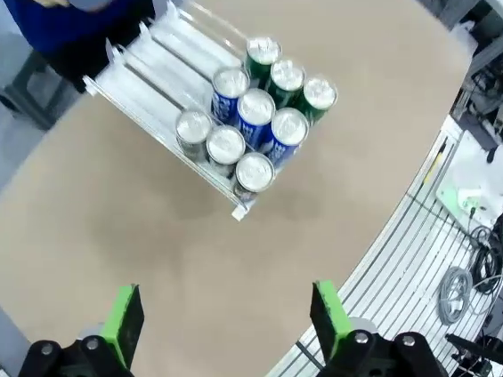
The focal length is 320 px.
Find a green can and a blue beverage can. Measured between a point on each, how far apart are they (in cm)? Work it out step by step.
Green can: pixel (284, 84), depth ≈ 43.2 cm
Blue beverage can: pixel (256, 107), depth ≈ 42.4 cm
Offset across the image ≈ 5.4 cm
Depth offset = 43.2 − 42.4 = 0.8 cm
Total distance = √(offset across the image² + depth offset²) = √(5.4² + 0.8²) = 5.5 cm
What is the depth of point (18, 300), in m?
0.496
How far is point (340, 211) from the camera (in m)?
0.555
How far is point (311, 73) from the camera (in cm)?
59.1
